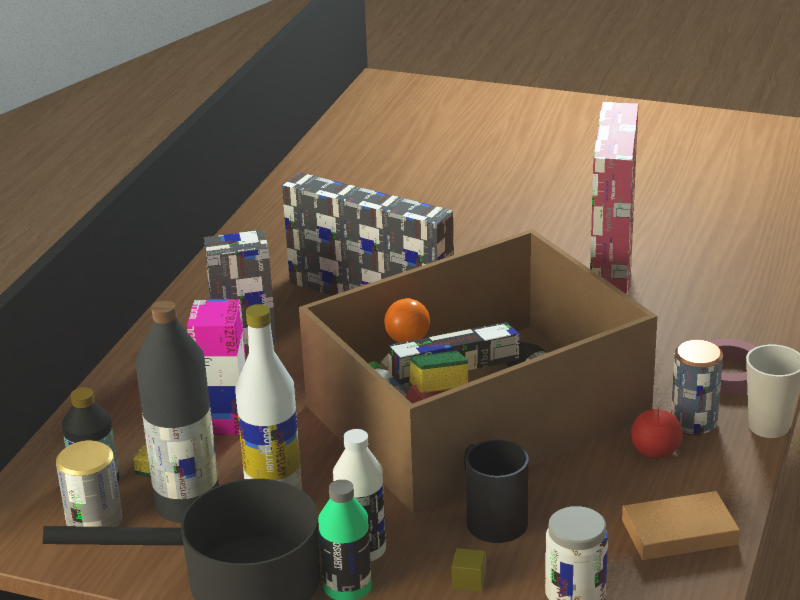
lens-to-pixel (301,189) distance (meters) ... 2.65
farther one between the jar at (576,555) and the box at (614,193) ... box
farther item, pixel (535,125) vs pixel (83,405) ... pixel (535,125)
the cup at (772,388) distance from viewpoint (meters) ... 2.30
camera range to pixel (561,300) (meters) ... 2.51
